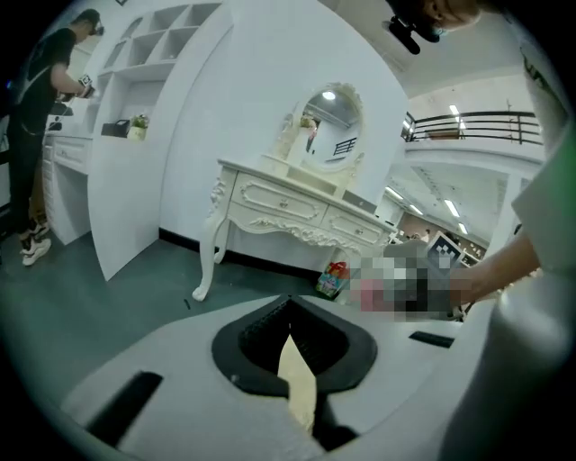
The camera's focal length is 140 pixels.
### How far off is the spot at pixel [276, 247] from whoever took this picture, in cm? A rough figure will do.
112 centimetres.

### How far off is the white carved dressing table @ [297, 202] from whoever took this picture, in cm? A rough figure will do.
55 centimetres.

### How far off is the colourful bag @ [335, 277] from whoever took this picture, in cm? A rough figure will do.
104 centimetres.

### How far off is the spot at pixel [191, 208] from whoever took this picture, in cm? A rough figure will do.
89 centimetres.

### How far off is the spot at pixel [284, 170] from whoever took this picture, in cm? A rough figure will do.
76 centimetres.

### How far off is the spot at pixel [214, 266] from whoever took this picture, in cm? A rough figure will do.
95 centimetres.

